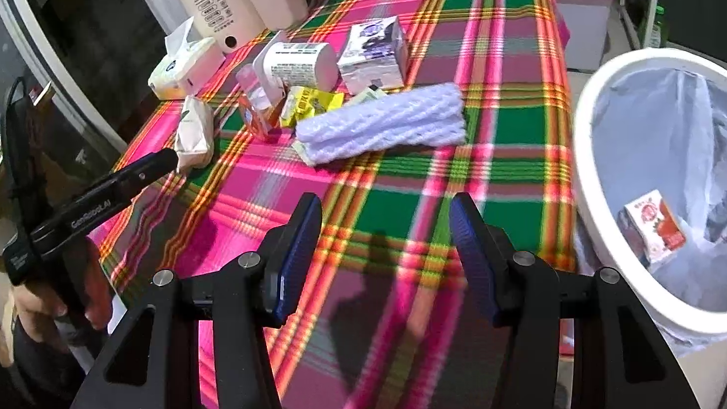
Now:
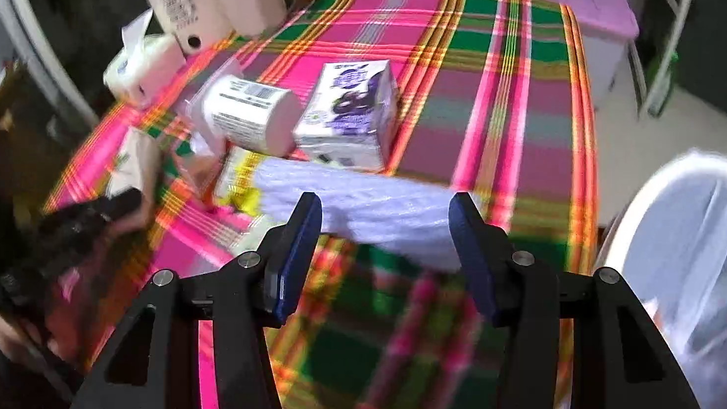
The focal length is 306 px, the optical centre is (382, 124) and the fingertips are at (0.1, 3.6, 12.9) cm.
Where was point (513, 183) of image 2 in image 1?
[497, 78]
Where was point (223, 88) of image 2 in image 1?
[278, 49]
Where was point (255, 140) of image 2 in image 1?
[307, 77]
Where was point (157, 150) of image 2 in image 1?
[213, 119]
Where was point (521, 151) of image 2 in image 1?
[501, 60]
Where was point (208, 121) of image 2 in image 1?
[267, 73]
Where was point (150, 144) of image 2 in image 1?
[209, 111]
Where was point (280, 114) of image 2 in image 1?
[324, 58]
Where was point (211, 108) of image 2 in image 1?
[270, 62]
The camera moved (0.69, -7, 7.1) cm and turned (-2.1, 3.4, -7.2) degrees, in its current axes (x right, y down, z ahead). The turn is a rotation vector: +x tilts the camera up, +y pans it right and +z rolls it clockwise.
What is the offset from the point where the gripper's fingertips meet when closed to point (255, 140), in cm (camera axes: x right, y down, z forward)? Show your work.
In image 1: (307, 77)
Lens distortion: small
With the camera's turn undone = (307, 77) rotated by (2.1, -3.4, 7.2) degrees = (294, 54)
Disparity in y = 54 - 140 = -86 px
Pixels from centre = 54 - 124 = -70 px
Depth = (focal length · move down - pixels from centre · move ahead) / disparity = (306 · (-7) - (-70) · 7.1) / (-86) = (-2142 - (-497)) / (-86) = -1645 / (-86) = 19.1 cm
Right of the camera ≈ -8.5 cm
Down from the camera ≈ 1.1 cm
From the fingertips = (right, down, depth) - fingertips = (-8.5, 1.1, 19.1) - (0.1, 3.6, 12.9) = (-8.6, -2.5, 6.2) cm
Would closing now pinch that exact spot? no
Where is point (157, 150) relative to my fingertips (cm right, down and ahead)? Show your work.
In image 1: (213, 119)
Lens distortion: too large to triangulate
Depth ≈ 23.2 cm
Right of the camera ≈ -21.4 cm
Down from the camera ≈ 2.5 cm
From the fingertips = (right, down, depth) - fingertips = (-21.4, 2.5, 23.2) - (0.1, 3.6, 12.9) = (-21.5, -1.1, 10.3) cm
Would closing now pinch that exact spot? no
